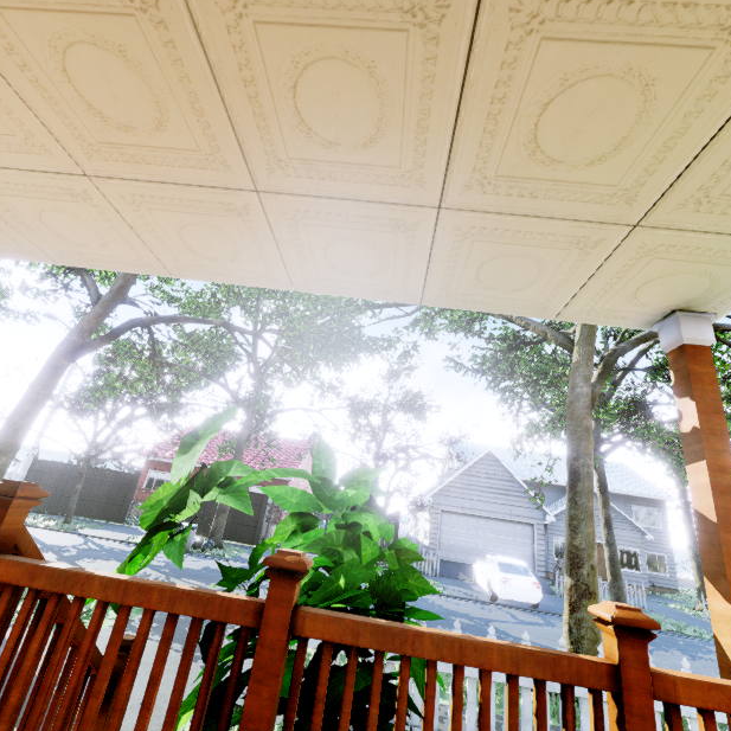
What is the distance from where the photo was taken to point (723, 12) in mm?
1133

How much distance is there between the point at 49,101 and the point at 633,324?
3.66 m

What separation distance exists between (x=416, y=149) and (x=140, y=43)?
3.81ft

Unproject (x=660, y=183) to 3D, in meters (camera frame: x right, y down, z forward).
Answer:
(1.32, -0.82, 1.68)

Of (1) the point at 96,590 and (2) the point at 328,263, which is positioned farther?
(2) the point at 328,263

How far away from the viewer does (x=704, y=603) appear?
1711 centimetres

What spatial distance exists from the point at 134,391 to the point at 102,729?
1321cm

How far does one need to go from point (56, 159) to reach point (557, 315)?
3280mm

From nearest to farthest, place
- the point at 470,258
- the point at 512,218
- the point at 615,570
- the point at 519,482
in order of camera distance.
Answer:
the point at 512,218
the point at 470,258
the point at 615,570
the point at 519,482

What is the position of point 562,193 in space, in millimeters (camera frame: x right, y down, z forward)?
(948, -828, 1808)

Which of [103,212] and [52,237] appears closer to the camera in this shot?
[103,212]

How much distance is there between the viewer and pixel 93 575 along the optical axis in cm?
129

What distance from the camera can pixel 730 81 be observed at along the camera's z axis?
1.29 meters

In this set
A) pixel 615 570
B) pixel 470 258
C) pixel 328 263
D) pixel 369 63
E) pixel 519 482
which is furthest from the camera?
pixel 519 482

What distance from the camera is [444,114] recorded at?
5.07ft

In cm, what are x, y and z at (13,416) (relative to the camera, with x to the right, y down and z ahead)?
(-777, 112, 848)

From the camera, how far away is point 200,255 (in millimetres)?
2740

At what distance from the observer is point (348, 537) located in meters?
2.43

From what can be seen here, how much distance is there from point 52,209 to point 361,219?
2065mm

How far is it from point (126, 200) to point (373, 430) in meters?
35.0

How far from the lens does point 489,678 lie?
1160 mm

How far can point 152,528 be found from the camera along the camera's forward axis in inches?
76.2

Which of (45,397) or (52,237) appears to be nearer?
(52,237)
